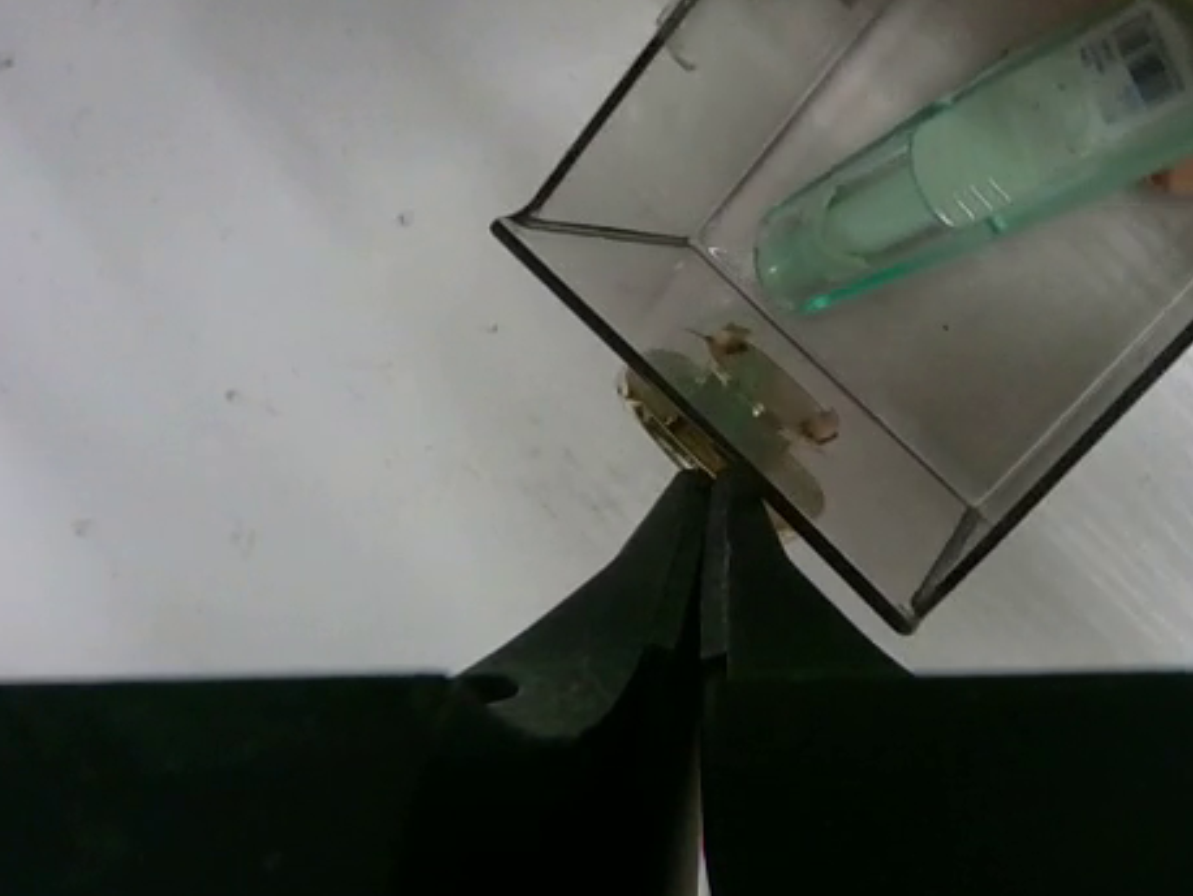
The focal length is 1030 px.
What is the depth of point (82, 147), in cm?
25.1
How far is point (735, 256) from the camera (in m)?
0.203
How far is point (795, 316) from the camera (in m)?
0.199
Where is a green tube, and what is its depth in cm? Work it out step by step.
Location: (1009, 144)
Edges: (953, 94), (1032, 223)
Span in the image = √((1032 − 953)² + (223 − 94)²) = 151 px
Real span ≈ 2.4 cm
Distance from the camera = focal length × real span ÷ span in the image = 1030 × 2.4 ÷ 151 = 16.4 cm
